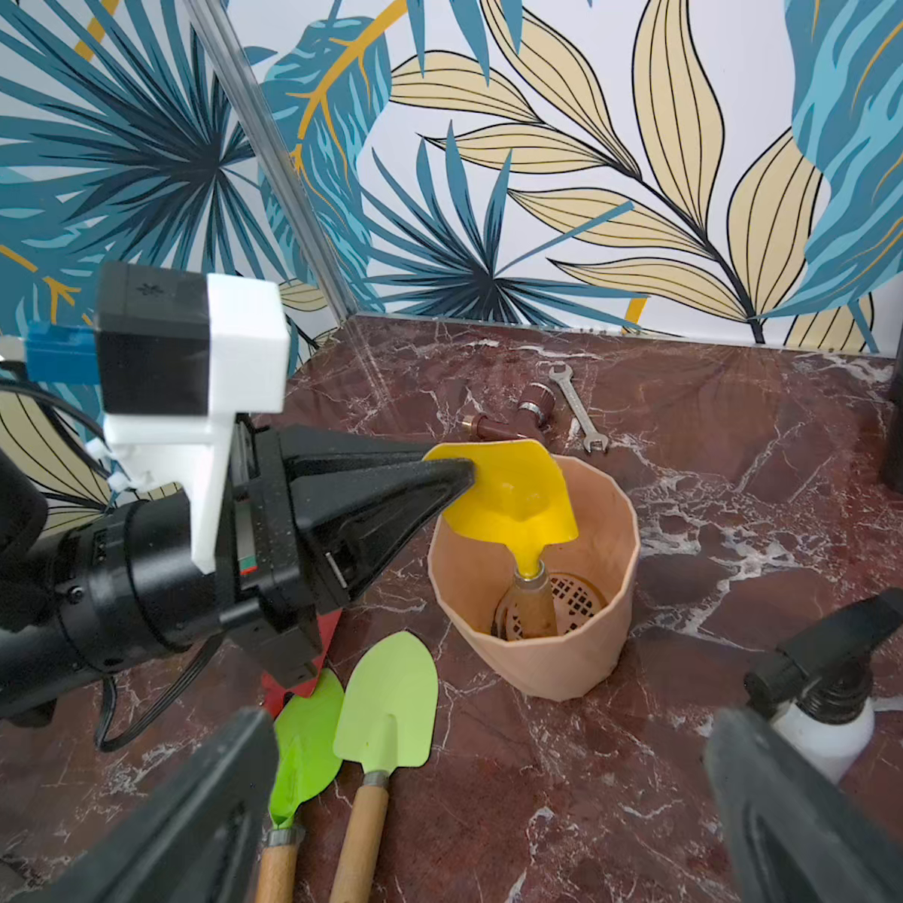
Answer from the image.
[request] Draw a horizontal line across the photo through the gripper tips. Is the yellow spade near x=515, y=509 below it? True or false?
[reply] False.
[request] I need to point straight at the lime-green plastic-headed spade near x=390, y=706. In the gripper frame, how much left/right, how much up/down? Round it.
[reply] To line the gripper up with the lime-green plastic-headed spade near x=390, y=706 in its own frame, it should move 8cm to the left and 26cm down.
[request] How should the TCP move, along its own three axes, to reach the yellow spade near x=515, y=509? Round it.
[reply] In the end effector's frame, the offset from the fingertips to the yellow spade near x=515, y=509 is 1cm to the right, 6cm down and 16cm forward.
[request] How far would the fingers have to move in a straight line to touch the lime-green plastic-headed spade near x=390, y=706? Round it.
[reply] approx 35cm
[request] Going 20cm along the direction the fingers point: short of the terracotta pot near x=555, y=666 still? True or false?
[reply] False.
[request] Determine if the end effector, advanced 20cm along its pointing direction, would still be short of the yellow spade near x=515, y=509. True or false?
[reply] False.
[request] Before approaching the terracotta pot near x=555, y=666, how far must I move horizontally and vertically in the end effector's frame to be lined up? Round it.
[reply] The in-plane displacement from the gripper axis to the terracotta pot near x=555, y=666 amounts to 4cm to the right and 16cm down.
